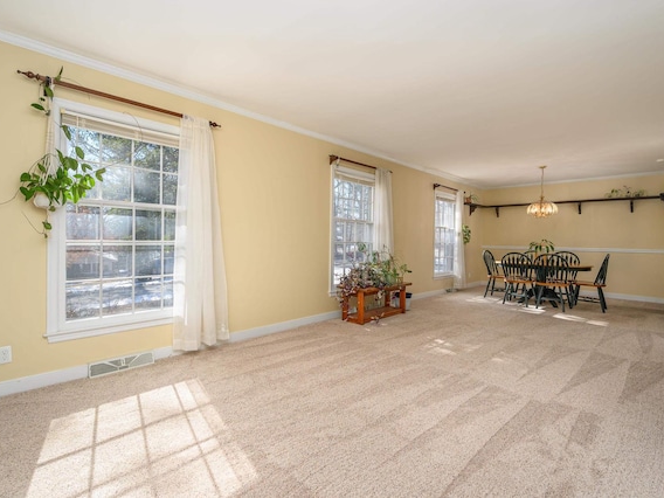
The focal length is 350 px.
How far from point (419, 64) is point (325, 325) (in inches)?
125

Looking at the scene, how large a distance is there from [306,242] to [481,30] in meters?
3.02

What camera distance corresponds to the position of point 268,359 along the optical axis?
10.9ft

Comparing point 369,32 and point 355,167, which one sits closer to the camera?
point 369,32

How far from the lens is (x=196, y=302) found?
3433 millimetres

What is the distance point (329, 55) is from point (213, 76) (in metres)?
1.13

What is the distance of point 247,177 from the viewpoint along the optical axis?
157 inches

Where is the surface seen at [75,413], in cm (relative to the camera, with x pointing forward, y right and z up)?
(231, -167, -107)

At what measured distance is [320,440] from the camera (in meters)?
2.00

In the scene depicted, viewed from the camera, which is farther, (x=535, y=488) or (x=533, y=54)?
(x=533, y=54)

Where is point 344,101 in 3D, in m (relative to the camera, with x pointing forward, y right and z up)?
(3.66, 0.13, 1.55)

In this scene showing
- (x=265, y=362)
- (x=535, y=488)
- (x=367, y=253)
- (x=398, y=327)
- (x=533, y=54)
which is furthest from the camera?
(x=367, y=253)

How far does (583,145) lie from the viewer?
5021mm

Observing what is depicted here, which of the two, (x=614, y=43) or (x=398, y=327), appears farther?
(x=398, y=327)

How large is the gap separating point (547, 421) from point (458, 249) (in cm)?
582

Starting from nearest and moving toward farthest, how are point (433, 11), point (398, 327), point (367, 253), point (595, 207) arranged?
point (433, 11) < point (398, 327) < point (367, 253) < point (595, 207)

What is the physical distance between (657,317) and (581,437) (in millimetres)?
4742

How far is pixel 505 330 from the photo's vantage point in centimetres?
443

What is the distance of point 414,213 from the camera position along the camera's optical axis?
6.59 metres

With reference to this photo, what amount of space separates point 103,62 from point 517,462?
4045 millimetres

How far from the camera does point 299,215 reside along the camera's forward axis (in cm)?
458

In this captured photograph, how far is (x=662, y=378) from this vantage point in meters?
2.88

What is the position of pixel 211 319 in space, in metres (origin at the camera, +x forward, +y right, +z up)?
(3.52, -1.21, -0.71)
